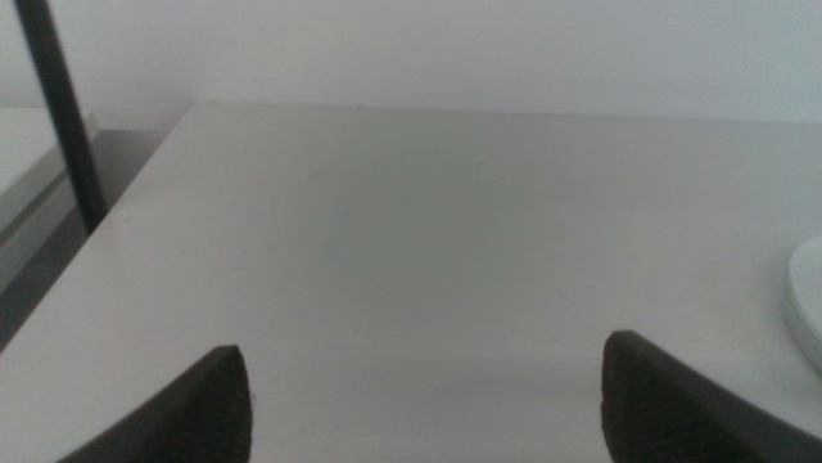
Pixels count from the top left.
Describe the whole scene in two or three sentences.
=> A plain, pale flat surface fills most of the view, with a light wall behind it. Two dark gripper fingertips reach in from the bottom, and a whitish rounded object is cut off at the right edge. At the upper left there is a dark slanted bar, with another pale surface beyond it.
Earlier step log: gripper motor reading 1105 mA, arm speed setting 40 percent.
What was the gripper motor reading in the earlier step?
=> It was 1105 mA
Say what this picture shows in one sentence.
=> It shows a mostly bare, light-coloured surface seen from between two dark gripper fingers, with part of a pale rounded object at the right.
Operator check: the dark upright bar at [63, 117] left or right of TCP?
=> left
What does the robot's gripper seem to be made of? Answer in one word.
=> Plastic
